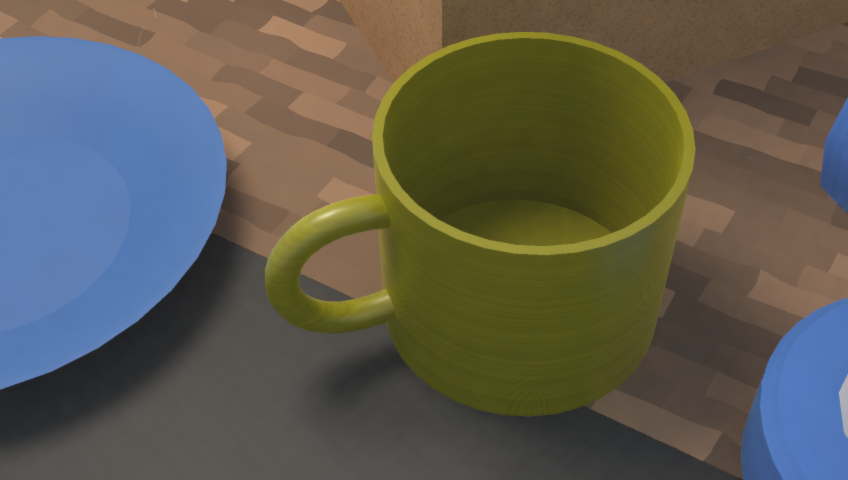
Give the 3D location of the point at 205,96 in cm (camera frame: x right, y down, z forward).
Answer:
(-8.7, -5.7, 44.0)

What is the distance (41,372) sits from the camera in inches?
12.90

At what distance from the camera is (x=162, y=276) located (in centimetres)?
35.4

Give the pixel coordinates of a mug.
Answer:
(516, 180)

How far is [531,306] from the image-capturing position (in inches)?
11.80

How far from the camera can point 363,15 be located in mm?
453

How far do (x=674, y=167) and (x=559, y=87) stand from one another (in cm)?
5.0

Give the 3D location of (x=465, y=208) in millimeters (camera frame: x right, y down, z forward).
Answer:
(15, -11, 393)

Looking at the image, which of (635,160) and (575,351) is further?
(635,160)

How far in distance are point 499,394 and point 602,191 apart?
0.277 feet

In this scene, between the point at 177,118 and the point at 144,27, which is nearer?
the point at 177,118

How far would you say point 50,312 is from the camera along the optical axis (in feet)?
1.20

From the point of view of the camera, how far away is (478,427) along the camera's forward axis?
33.9 cm

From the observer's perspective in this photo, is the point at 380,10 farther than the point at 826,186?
Yes

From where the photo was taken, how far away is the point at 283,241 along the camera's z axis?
308 mm

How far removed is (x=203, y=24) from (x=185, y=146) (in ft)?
0.31

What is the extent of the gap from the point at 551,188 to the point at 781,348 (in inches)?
4.09

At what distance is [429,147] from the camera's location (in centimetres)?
35.9
